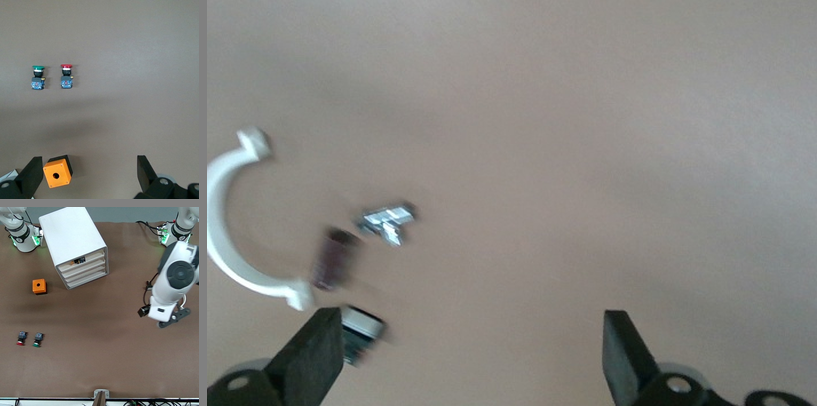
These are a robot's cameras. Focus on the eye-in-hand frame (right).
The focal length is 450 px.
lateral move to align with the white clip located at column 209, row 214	30.7 centimeters left
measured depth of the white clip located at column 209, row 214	47.9 centimeters
